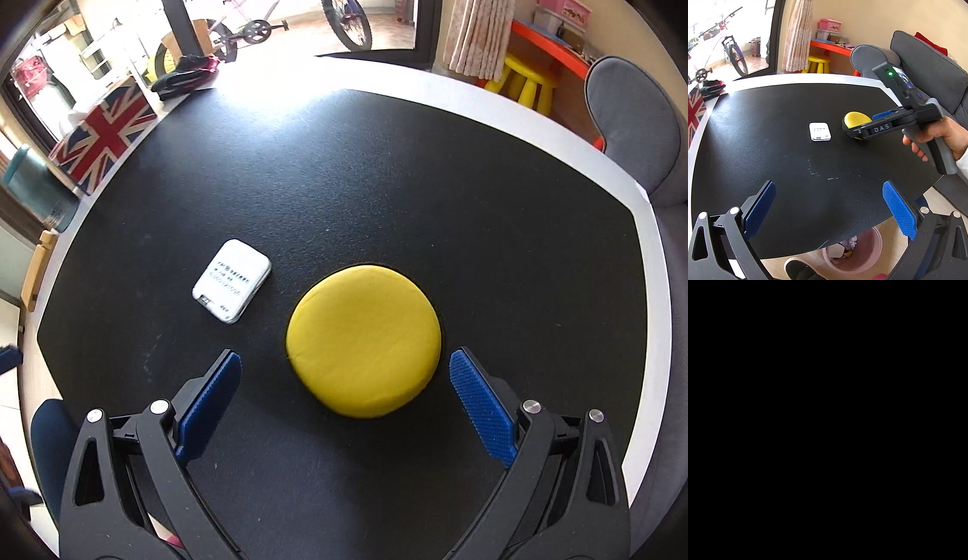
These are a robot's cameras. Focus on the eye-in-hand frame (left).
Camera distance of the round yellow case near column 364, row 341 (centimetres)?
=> 11.4 centimetres
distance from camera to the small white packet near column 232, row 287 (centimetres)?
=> 15.0 centimetres
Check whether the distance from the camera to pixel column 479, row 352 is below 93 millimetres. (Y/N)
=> N
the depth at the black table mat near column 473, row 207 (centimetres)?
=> 16.9 centimetres
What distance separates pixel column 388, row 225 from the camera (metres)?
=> 0.167 metres
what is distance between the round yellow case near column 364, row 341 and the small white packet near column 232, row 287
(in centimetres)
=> 8.7 centimetres
